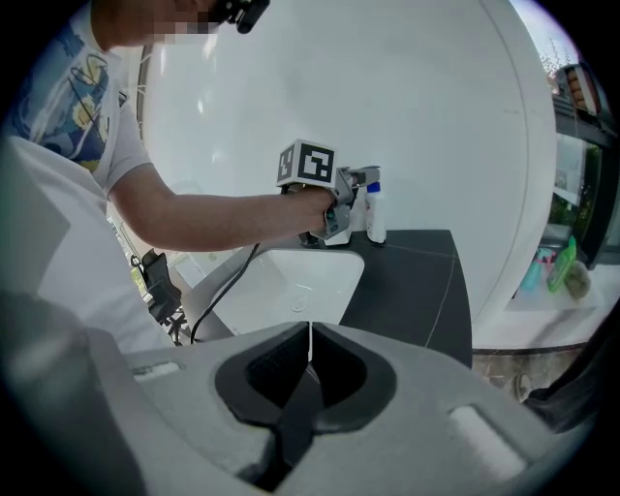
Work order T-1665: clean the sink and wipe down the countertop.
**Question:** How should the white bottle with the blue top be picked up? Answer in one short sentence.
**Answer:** Grip it gently around its body and keep it upright so nothing spills.

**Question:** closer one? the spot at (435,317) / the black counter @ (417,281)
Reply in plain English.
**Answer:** It looks like the spot at (435,317) is nearer.

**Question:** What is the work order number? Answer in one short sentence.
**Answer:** The work order number is T-1665.

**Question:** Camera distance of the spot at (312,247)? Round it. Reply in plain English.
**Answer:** Around 46 centimeters.

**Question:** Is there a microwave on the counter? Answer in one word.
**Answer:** No

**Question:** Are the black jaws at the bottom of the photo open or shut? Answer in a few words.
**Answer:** Shut, or very nearly so

